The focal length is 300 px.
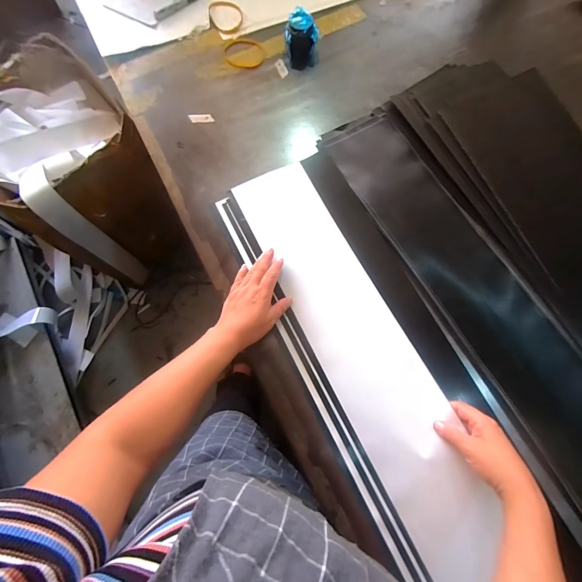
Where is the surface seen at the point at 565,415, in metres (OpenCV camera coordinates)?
(0.431, 0.195, 0.472)

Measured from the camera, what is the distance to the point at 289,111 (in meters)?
0.601

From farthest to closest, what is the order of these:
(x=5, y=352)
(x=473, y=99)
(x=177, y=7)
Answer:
(x=5, y=352) > (x=177, y=7) > (x=473, y=99)

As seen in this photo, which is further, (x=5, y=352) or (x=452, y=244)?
(x=5, y=352)

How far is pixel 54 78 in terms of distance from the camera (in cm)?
106.0

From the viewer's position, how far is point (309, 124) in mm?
589

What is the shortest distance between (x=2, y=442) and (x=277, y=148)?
4.875 feet

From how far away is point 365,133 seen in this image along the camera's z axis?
0.587 metres

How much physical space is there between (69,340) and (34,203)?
0.675 m

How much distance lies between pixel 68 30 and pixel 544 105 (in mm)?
2330

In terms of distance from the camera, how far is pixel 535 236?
0.528 m

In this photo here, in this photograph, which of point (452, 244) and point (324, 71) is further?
point (324, 71)

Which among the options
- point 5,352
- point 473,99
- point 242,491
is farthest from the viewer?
point 5,352

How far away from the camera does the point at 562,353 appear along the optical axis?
0.491 m

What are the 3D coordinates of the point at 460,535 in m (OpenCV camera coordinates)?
(0.228, 0.329, 0.405)

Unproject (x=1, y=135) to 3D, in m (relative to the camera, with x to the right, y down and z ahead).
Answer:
(-0.900, -0.483, 0.934)

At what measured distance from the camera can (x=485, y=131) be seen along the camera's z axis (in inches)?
22.22

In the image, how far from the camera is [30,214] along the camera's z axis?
89.2 cm

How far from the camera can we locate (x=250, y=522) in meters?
0.220

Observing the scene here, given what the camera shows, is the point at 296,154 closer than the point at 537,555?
No

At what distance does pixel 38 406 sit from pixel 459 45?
182.8 cm

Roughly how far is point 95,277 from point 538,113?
157.9 centimetres

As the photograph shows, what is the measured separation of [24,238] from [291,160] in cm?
109.1
